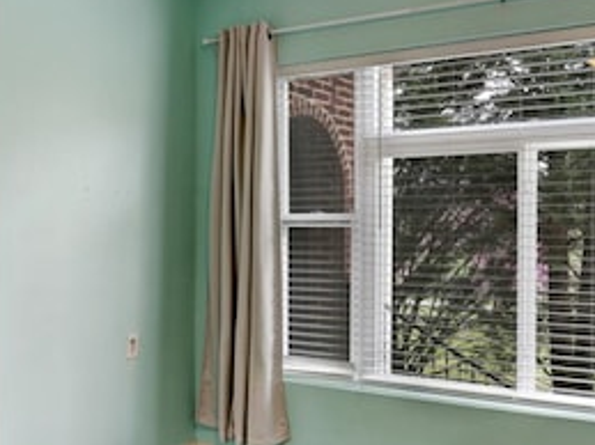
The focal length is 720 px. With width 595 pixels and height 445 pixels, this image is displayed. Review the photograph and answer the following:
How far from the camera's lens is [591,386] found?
298cm

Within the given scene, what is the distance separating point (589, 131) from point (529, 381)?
1066 mm

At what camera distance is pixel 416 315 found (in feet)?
11.1

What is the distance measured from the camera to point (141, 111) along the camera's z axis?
11.8 ft

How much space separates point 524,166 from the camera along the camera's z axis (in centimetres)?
310

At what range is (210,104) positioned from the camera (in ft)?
12.8

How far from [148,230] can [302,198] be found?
2.62ft

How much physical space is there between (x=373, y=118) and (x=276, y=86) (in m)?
0.56

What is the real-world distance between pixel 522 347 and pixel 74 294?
1987 mm

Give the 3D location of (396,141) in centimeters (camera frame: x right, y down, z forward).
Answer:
(46, -38, 341)

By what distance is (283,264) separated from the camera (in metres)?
3.71

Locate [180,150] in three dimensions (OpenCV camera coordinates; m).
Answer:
(-0.63, -0.38, 3.85)

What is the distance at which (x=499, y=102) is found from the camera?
3170 millimetres

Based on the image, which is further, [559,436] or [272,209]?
[272,209]

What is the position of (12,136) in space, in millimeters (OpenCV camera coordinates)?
(-1183, -355, 2973)

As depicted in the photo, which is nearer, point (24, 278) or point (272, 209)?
point (24, 278)

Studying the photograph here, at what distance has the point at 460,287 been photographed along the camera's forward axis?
10.7 feet

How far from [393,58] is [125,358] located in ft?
6.32

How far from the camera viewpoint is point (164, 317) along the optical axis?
12.3 feet

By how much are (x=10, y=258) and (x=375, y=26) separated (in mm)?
1943
